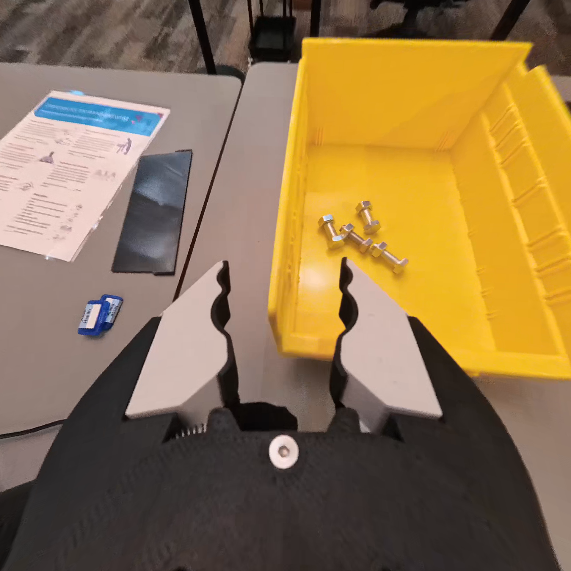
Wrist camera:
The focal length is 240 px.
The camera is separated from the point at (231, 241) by 27.9 centimetres.
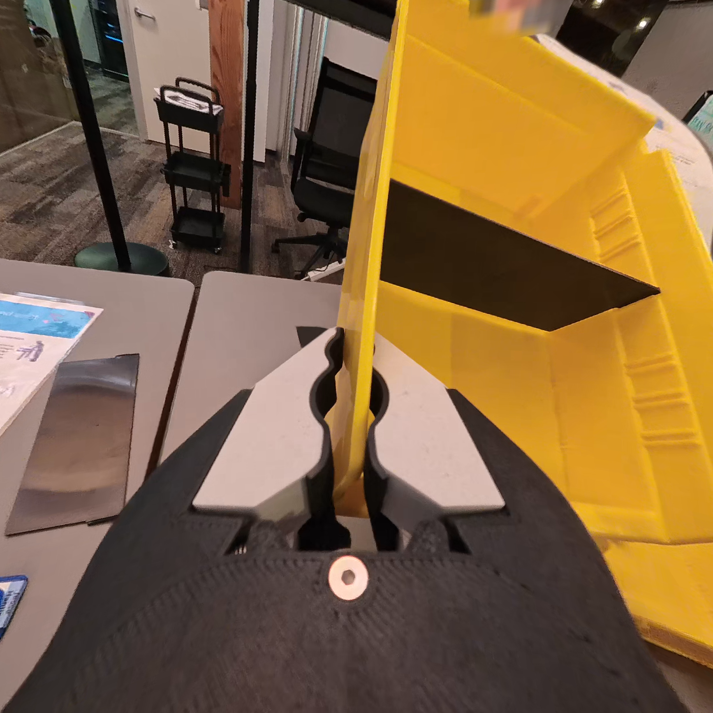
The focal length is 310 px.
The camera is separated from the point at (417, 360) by 20.9 centimetres.
